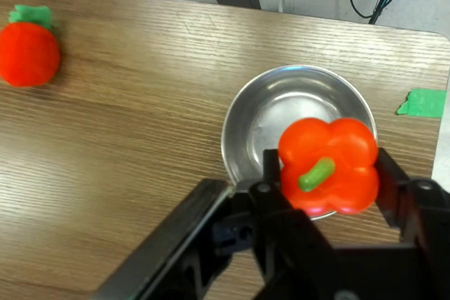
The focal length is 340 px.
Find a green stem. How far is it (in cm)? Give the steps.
Location: (316, 174)
Edge pixels: (300, 189), (333, 160)
Apparent span = √((333 - 300)² + (189 - 160)²) = 44 px
Real span ≈ 2.1 cm
Distance = focal length · real span / apparent span = 340 · 2.1 / 44 = 16.2 cm
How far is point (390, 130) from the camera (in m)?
0.299
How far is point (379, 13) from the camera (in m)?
0.895
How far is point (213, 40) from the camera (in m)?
0.312
